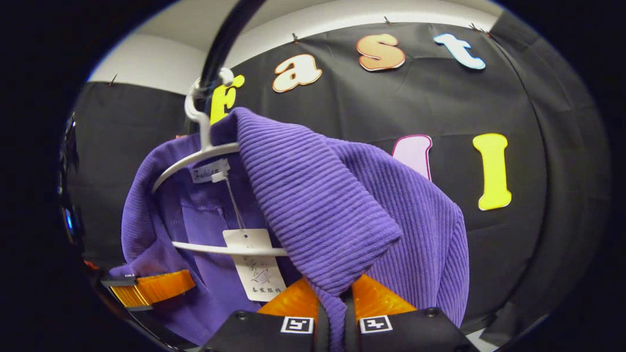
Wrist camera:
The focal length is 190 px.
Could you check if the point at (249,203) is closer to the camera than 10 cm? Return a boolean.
False
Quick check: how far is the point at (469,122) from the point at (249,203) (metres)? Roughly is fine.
It's about 0.65 m.
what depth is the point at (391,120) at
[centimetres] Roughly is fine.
52 cm, roughly.
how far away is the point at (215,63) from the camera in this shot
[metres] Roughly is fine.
Its depth is about 0.11 m.
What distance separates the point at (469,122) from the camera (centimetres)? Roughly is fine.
The camera is 41 cm from the point at (469,122).
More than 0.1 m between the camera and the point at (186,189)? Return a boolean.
True
